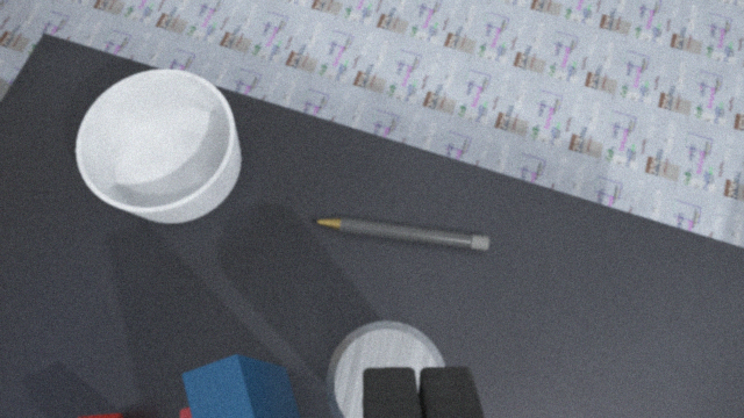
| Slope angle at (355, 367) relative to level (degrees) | 0 degrees |
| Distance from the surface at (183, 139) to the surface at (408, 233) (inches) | 7.3 inches |
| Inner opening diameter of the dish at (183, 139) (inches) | 4.0 inches |
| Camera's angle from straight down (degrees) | 19 degrees |
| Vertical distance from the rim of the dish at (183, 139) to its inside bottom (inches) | 1.6 inches |
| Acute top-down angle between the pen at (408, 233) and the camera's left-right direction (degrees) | 8 degrees |
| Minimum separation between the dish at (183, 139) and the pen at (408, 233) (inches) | 2.5 inches |
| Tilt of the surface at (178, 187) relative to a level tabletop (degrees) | 0 degrees |
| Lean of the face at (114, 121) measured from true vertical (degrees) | 8 degrees |
